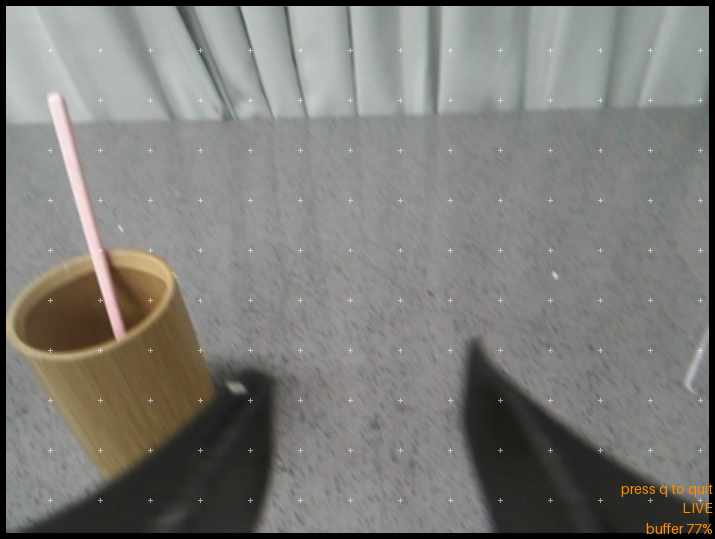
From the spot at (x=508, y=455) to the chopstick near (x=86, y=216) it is 10.7 in.
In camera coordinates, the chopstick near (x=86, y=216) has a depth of 11.6 in.
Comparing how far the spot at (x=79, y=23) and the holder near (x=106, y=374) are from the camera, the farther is the spot at (x=79, y=23).
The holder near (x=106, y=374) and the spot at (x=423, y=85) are 22.9 in apart.
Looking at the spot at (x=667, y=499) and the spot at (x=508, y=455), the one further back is the spot at (x=508, y=455).
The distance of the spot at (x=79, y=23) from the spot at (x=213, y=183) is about 11.7 in.
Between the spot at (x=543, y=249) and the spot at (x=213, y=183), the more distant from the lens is the spot at (x=213, y=183).
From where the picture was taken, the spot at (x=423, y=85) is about 28.3 in away.
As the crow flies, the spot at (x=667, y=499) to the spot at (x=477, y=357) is 13.3 in.
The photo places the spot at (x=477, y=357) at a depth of 15.6 in.
